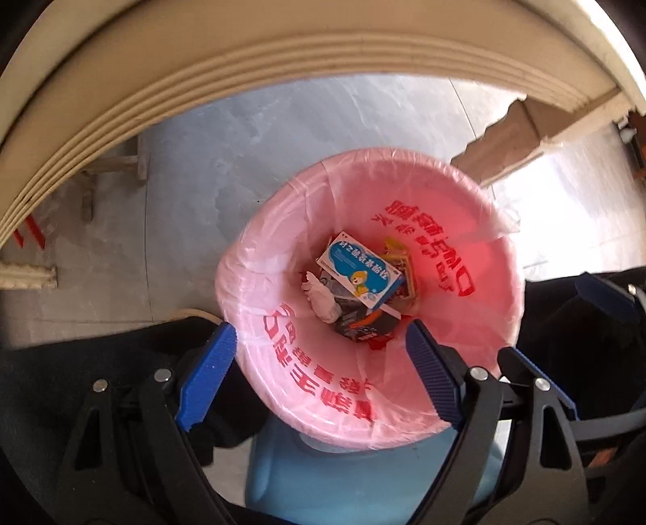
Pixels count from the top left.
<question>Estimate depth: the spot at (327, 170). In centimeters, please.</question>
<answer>About 17.9 cm from the camera.</answer>
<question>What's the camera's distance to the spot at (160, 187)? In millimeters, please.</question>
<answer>I'd say 456 mm.</answer>
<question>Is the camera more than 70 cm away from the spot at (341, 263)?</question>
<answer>Nope</answer>
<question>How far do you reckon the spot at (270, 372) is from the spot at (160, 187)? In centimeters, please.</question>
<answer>Around 49.3 cm.</answer>
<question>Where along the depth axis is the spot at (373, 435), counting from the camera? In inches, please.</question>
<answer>I'd estimate 6.9 in.</answer>
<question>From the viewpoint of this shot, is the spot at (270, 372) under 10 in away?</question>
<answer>Yep</answer>
